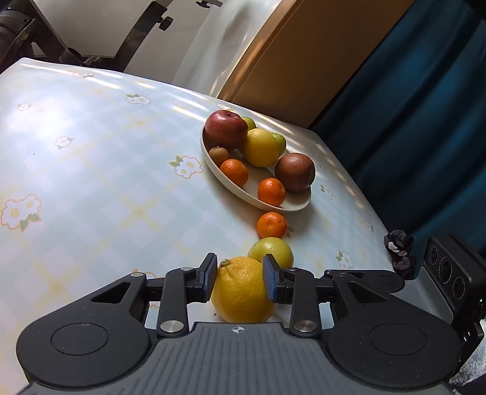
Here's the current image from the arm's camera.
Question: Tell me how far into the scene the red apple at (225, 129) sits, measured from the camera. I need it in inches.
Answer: It's 11.2 in away.

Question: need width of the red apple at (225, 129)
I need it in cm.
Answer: It's about 6.0 cm across.

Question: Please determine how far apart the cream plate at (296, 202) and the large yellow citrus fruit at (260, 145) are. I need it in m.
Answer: I get 0.101 m.

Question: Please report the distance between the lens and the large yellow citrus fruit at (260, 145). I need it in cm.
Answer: It's 31.8 cm away.

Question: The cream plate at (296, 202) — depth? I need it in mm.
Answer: Around 340 mm.

